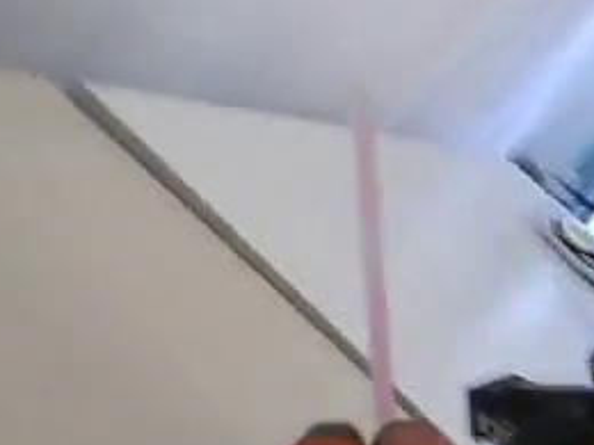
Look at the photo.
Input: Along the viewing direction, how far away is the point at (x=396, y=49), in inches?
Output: ~63.9 in
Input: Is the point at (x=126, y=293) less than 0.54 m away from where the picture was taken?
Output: No
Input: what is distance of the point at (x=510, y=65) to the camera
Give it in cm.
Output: ~196.8 cm
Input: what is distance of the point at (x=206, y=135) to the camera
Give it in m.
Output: ~1.155 m
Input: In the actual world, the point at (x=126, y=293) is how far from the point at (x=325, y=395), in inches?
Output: ~6.8 in
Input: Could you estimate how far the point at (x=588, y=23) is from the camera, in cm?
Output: ~207.0 cm
